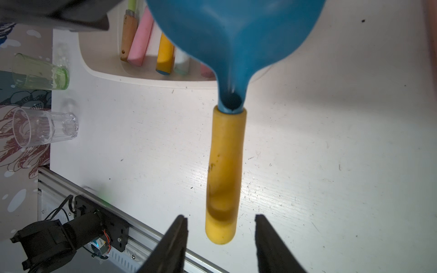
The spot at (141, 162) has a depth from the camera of 33.9 cm.
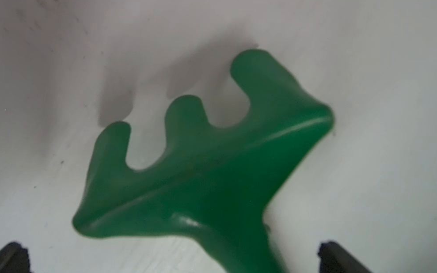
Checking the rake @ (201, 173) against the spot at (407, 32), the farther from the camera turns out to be the spot at (407, 32).
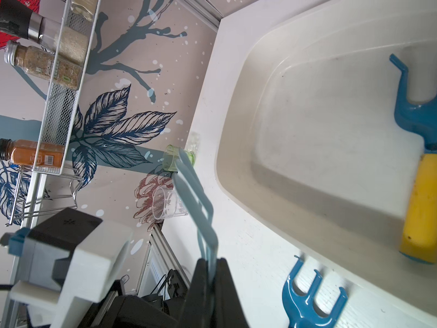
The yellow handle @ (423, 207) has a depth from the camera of 19.4 cm.
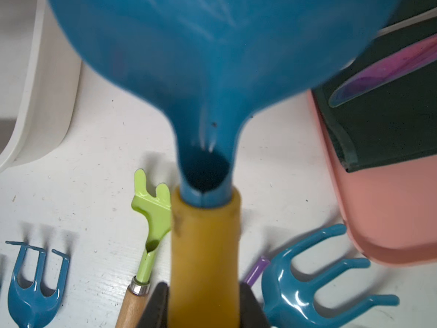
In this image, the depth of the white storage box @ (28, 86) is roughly 19.3 cm.
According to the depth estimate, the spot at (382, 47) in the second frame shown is 11.2 cm from the camera.
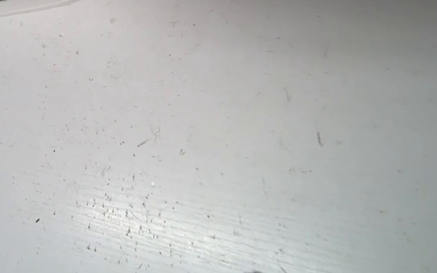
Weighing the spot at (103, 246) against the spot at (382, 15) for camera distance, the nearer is the spot at (382, 15).
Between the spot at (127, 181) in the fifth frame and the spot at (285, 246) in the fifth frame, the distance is 11.8 cm.
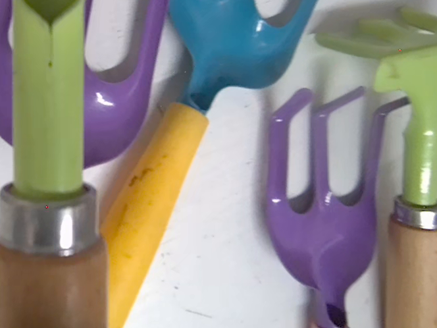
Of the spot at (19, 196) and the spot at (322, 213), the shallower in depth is the spot at (19, 196).
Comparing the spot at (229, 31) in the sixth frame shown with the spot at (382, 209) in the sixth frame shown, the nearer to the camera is the spot at (229, 31) in the sixth frame shown.
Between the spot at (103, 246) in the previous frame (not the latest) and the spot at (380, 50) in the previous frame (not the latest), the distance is 23.7 cm.
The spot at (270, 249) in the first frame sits 6.8 cm from the camera.
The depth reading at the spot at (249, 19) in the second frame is 10.3 cm.
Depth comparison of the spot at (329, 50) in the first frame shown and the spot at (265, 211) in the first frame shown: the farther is the spot at (265, 211) in the first frame shown.
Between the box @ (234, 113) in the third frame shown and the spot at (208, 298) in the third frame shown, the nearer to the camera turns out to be the spot at (208, 298) in the third frame shown.
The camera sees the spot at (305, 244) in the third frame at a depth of 21.9 cm.
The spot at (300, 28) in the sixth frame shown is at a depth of 22.7 cm.
